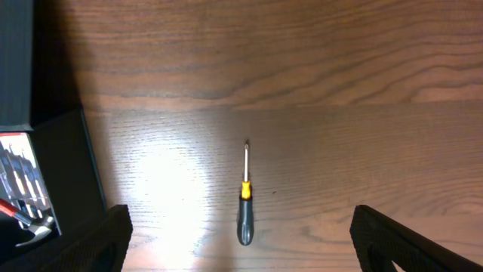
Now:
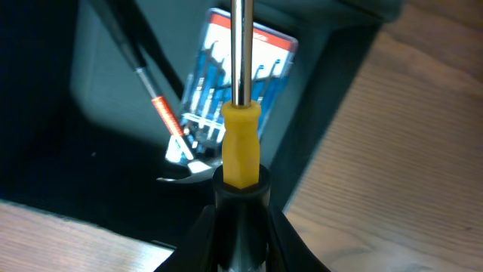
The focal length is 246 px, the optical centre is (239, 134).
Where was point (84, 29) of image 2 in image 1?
out of view
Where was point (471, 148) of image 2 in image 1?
[231, 141]
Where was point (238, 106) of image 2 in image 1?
moved
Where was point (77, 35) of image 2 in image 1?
out of view
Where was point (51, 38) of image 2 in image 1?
out of view
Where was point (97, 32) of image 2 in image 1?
out of view
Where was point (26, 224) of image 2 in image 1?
out of view
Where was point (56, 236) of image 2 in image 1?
out of view
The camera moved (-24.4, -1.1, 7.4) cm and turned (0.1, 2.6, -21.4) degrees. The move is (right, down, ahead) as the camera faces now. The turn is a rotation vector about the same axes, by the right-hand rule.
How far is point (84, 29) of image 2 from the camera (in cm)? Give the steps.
In image 1: out of view, so can't triangulate
Depth ≈ 19.7 cm
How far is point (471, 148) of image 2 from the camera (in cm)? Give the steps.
In image 1: (231, 141)
Lens distortion: small
Without the rotation = (231, 141) rotated by (-0.1, -2.6, 21.4) degrees = (218, 136)
Shift in x = 218 - 471 = -253 px
Pixels from centre = 218 - 239 = -21 px
Depth = (focal length · move right - pixels from centre · move ahead) / shift = (246 · (-24.4) - (-21) · 7.4) / (-253) = (-6002.4 - (-155.4)) / (-253) = -5847 / (-253) = 23.1 cm
